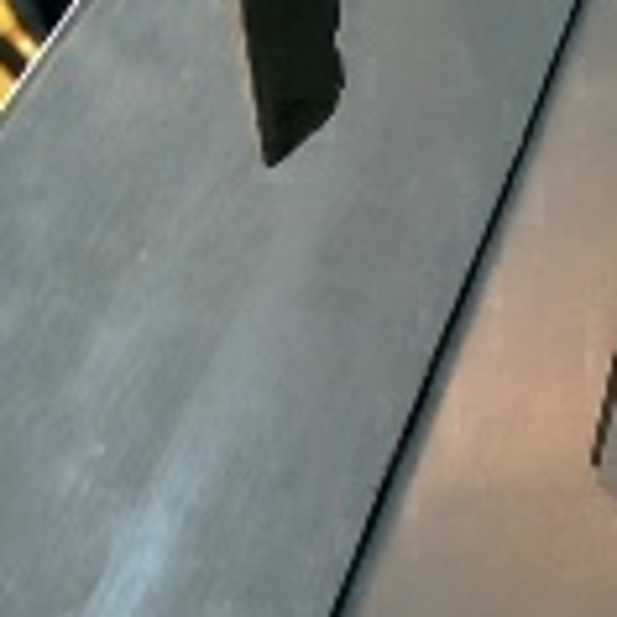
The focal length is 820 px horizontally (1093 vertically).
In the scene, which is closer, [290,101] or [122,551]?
[290,101]

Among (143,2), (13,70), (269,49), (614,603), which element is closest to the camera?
(269,49)

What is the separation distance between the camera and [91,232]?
36.4 centimetres

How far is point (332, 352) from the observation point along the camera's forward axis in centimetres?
35.0

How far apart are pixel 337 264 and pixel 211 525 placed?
0.344 ft

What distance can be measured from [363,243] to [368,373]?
0.162 ft

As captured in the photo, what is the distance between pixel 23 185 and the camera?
0.371 meters

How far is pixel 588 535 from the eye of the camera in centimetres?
26.6

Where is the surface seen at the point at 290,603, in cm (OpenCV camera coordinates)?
(-0.7, 8.5, 30.8)

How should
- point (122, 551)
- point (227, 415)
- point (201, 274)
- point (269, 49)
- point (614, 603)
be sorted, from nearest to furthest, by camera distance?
point (269, 49), point (614, 603), point (122, 551), point (227, 415), point (201, 274)

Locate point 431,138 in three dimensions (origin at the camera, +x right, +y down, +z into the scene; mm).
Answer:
(60, -61, 399)

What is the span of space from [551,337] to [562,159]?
0.289 ft

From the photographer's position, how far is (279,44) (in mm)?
159

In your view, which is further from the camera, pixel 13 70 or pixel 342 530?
pixel 13 70

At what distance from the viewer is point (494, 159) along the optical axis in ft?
1.301

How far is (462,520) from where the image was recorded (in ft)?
0.993

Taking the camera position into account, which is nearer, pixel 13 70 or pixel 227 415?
pixel 227 415

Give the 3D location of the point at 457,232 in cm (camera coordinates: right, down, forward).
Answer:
(7.0, -2.6, 37.9)

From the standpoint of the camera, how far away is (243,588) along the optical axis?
1.015 ft

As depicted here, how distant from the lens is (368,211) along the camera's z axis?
0.379m

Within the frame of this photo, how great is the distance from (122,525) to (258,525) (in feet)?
0.168

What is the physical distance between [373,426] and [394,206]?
0.085 m

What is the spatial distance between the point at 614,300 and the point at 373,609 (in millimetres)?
133
